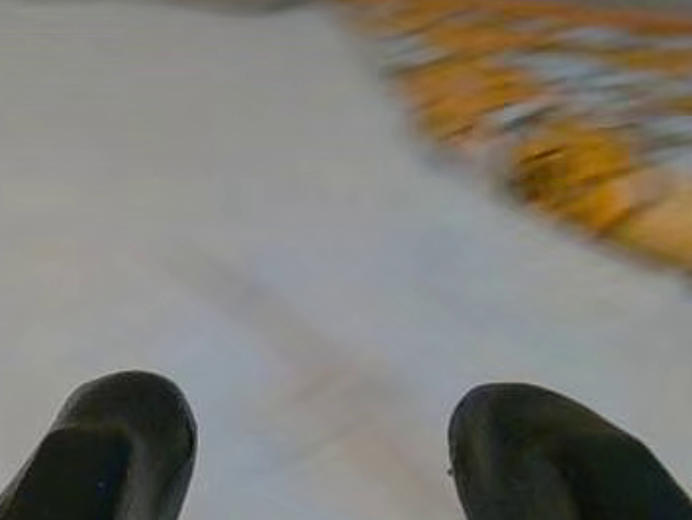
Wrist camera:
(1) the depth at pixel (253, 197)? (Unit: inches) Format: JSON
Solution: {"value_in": 22.7}
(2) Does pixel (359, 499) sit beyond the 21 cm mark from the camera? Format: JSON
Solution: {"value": true}
